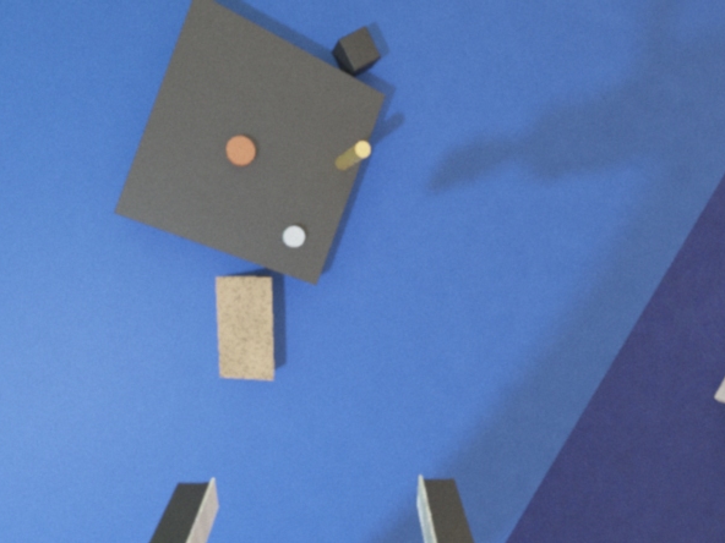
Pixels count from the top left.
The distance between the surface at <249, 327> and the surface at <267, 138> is 17.3 cm.
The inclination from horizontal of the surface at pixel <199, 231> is 0 deg.
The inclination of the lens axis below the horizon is 71 deg.
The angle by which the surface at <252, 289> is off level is 29 deg.
